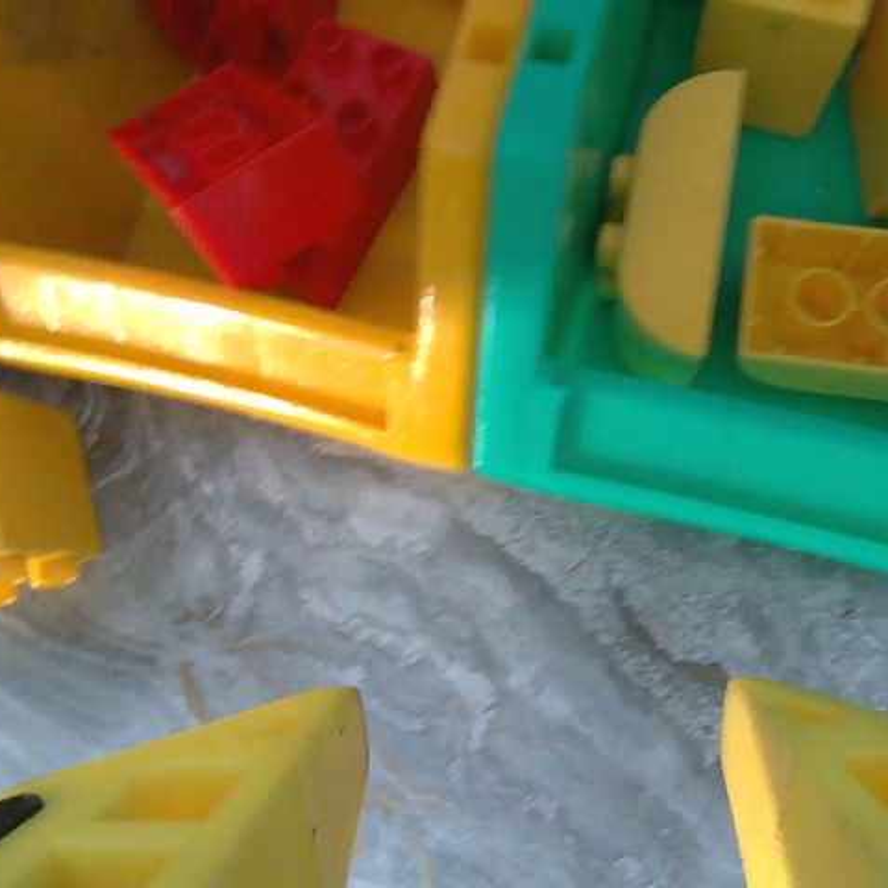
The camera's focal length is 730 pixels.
Operator: If the yellow lego seen at 19,509 were packed so it is in the same image column as the yellow brick seen at 790,45, would that mean pushing it left?
Robot: no
Operator: Does nudging the yellow brick seen at 790,45 toward the left edge of the picture mean closing in on the red lego seen at 248,167 sideways?
Robot: yes
Operator: To spot the yellow lego seen at 19,509 near the beginning of an edge-to-edge sweep of the photo, should the sweep begin at the left or right edge?
Robot: left
Operator: Sliding the orange-yellow bin seen at 73,278 straight sideways out of the frame, which way is the shorter trip, right or left?
Robot: left
